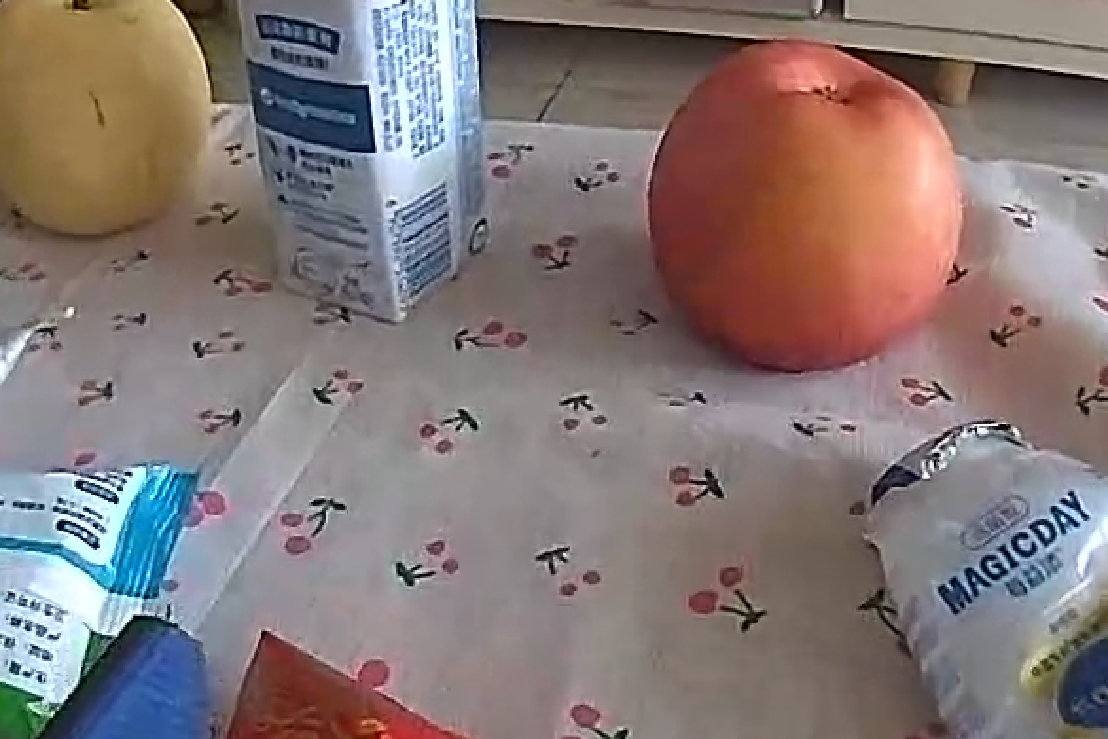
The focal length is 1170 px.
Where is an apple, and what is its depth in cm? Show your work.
Location: (804, 205)
Opposite edges: (729, 356), (877, 71)
Apparent span = sqrt((877 - 729)**2 + (356 - 71)**2) = 321 px
True span ~ 7.7 cm
Depth = focal length * true span / apparent span = 1170 * 7.7 / 321 = 28.1 cm
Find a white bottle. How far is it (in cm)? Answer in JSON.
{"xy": [358, 50], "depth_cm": 25.5}
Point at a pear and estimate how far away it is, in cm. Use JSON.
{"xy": [88, 101], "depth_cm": 29.9}
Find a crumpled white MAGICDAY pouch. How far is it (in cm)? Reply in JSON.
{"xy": [1059, 637], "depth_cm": 19.3}
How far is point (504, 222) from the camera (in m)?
0.337
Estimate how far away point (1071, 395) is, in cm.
26.8
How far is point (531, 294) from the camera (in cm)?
30.9
